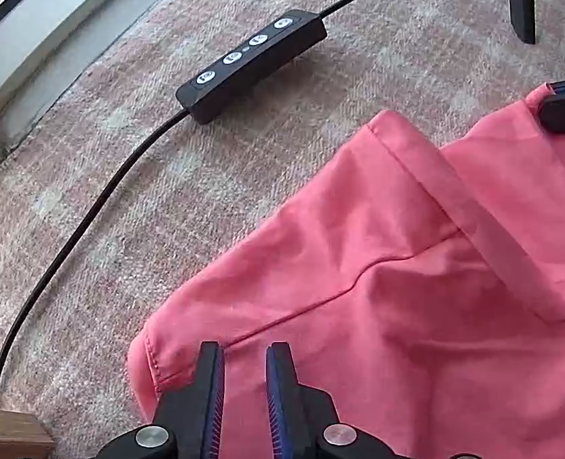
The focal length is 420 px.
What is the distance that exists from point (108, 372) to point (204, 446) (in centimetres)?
7.5

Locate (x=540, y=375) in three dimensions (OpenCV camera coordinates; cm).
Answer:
(10.0, 5.4, 12.9)

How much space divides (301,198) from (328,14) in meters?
0.090

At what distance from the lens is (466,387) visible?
13.2 centimetres

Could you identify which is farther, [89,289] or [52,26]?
[52,26]

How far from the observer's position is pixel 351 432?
79 mm

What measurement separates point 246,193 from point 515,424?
0.444ft

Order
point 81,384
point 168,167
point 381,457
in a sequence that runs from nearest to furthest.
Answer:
point 381,457
point 81,384
point 168,167

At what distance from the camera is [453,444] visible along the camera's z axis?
0.125 meters

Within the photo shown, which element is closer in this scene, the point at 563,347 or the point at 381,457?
the point at 381,457

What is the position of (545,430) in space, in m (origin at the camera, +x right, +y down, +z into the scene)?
(0.103, 0.074, 0.122)

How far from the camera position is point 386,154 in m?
0.149

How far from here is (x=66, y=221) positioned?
0.494 feet

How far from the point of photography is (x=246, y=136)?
0.162 m

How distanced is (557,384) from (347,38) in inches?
6.82

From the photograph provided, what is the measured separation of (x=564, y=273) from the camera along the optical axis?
139 mm

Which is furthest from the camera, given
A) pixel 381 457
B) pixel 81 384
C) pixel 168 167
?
pixel 168 167

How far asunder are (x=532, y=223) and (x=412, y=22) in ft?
0.370

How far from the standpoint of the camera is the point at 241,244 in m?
0.144

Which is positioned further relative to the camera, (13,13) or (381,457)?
(13,13)

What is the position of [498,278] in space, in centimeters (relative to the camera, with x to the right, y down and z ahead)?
(8.0, 1.7, 13.8)

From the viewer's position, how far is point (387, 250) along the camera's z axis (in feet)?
0.459

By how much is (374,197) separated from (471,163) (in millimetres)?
49
